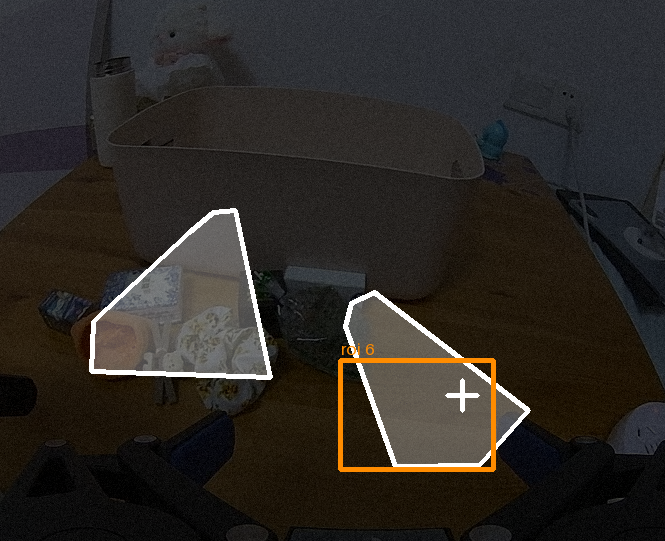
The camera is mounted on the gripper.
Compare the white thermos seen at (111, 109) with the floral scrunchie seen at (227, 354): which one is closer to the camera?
floral scrunchie
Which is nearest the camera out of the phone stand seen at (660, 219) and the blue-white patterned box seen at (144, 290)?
blue-white patterned box
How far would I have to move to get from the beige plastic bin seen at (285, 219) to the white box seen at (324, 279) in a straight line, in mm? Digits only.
51
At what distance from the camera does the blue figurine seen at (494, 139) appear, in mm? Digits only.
633
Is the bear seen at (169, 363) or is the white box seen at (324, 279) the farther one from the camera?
white box
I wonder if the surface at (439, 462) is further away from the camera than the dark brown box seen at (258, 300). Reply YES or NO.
NO
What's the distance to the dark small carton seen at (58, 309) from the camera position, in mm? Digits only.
255
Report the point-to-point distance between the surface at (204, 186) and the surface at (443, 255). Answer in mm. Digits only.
177
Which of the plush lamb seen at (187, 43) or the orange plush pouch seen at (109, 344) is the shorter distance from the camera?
orange plush pouch
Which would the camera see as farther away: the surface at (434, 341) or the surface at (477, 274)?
surface at (477, 274)
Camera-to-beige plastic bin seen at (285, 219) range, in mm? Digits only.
278
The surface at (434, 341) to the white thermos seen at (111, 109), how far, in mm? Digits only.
486
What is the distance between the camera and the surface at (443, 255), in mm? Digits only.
295
